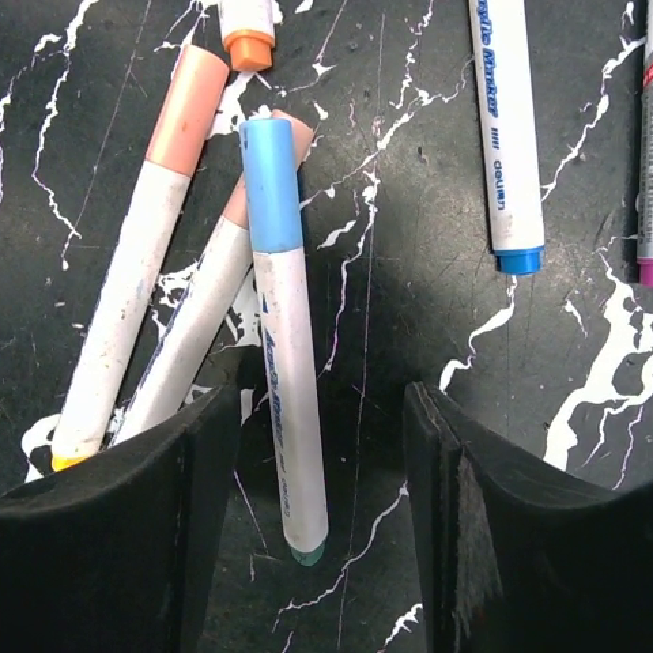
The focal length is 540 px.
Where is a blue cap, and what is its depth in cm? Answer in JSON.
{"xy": [272, 185], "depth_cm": 12.3}
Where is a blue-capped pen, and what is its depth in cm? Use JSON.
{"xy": [298, 449], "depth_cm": 14.5}
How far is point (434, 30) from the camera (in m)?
0.14
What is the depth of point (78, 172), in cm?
14.6
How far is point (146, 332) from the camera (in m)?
0.15
